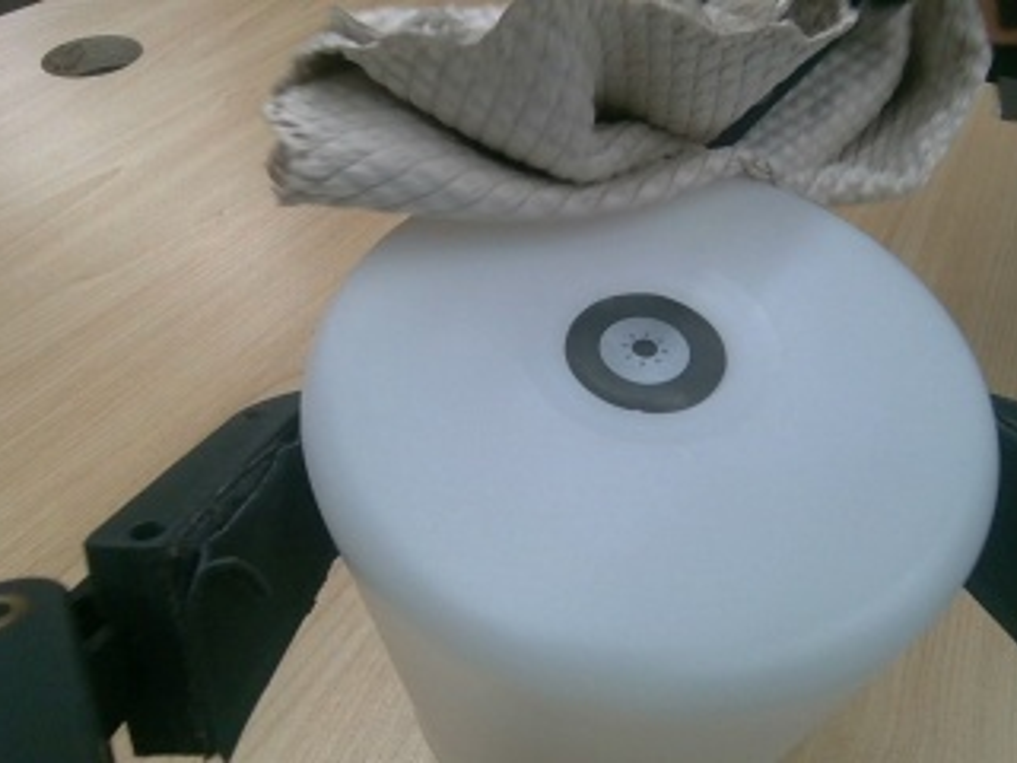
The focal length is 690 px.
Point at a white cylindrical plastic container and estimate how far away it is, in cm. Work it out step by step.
Location: (653, 424)
Opposite edges: (330, 522), (992, 443)
Size in the image = √((992 − 330)² + (522 − 443)²) = 667 px
Real size ≈ 6.3 cm
Depth = focal length × real size / size in the image = 690 × 6.3 / 667 = 6.5 cm
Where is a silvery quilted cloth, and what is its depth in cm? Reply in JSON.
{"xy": [538, 106], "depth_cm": 7.4}
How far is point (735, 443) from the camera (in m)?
0.06
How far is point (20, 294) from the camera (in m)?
0.25
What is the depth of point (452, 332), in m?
0.07
